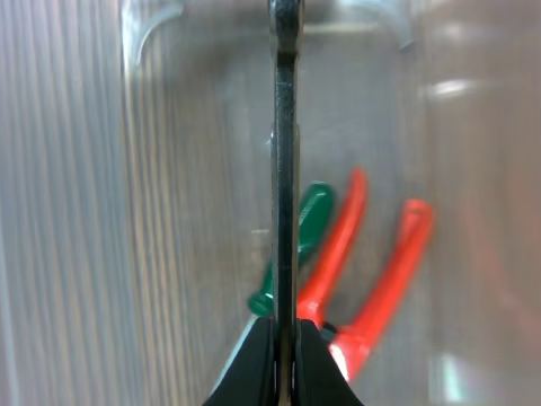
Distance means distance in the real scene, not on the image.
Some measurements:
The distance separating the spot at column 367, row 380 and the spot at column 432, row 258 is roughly 76 millimeters.
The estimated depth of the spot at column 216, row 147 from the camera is 195 millimeters.
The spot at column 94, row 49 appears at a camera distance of 194 millimeters.
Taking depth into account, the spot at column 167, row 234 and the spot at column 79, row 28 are 117 millimeters apart.
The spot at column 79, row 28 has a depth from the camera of 194 millimeters.
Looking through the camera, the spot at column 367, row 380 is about 199 millimeters away.
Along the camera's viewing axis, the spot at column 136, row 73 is 194 millimeters out.
